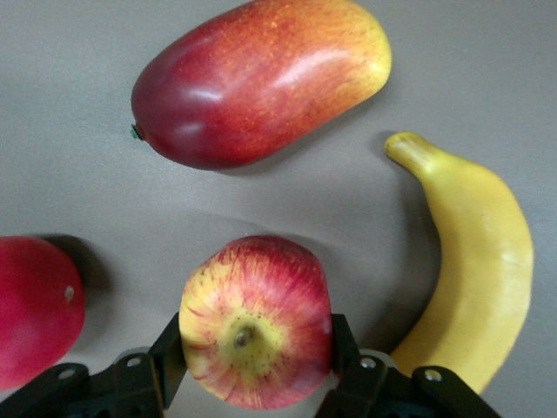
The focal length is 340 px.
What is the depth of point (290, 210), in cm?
19.6
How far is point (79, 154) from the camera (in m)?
0.20
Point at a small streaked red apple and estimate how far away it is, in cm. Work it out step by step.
Location: (258, 320)
Edge pixels: (180, 333), (331, 314)
Span in the image = √((331 - 180)² + (333 - 314)²) = 152 px
Physical span ≈ 6.1 cm
Depth = focal length × physical span / span in the image = 340 × 6.1 / 152 = 13.6 cm
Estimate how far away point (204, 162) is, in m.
0.16
